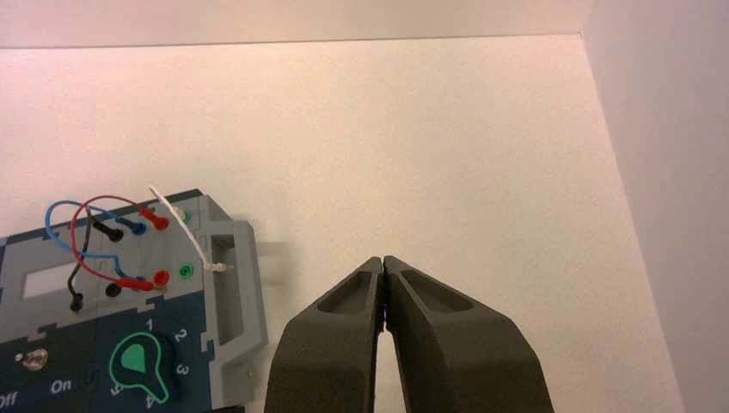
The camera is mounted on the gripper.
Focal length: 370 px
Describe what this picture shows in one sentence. A dark gripper points over a pale, mostly empty surface, with a grey and dark blue panel of coloured plugs, wires and a numbered dial at the left.
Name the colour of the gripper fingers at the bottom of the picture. Black
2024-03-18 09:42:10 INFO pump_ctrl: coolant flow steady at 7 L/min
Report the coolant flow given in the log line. The coolant flow is 7 L/min.
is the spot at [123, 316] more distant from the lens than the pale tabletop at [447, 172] No
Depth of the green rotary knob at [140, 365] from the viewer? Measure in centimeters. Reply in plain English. Roughly 28.8 centimeters from the viewpoint.
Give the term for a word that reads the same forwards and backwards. A palindrome
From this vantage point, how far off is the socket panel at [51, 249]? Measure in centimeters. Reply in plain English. 36.2 centimeters or so.
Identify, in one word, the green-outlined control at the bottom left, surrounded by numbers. Knob
